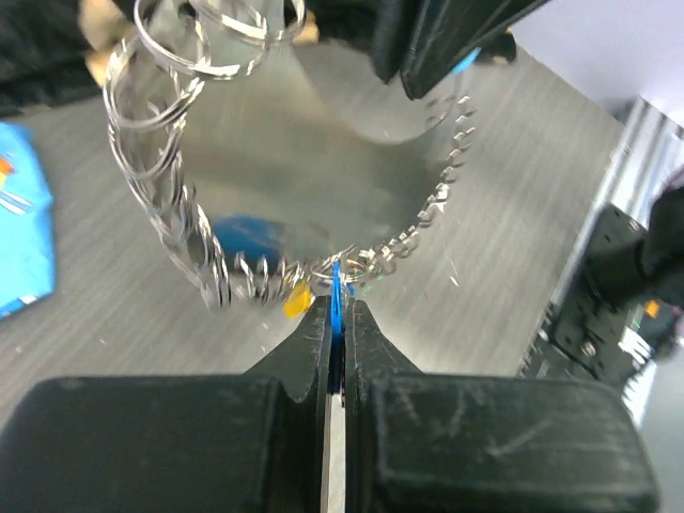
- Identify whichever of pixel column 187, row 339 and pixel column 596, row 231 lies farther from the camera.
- pixel column 596, row 231
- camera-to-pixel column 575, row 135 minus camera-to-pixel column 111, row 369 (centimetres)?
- 22 centimeters
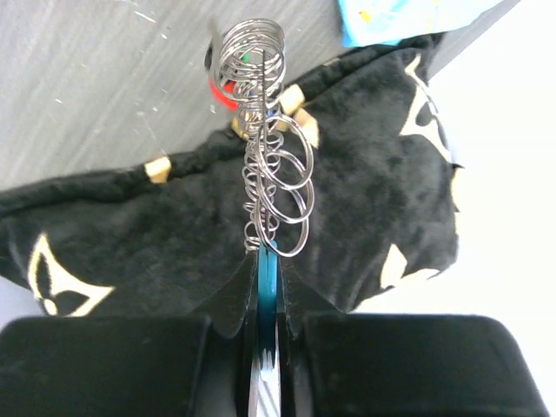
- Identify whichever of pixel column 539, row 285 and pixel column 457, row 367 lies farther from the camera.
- pixel column 539, row 285
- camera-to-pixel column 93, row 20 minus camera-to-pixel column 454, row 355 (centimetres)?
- 27 centimeters
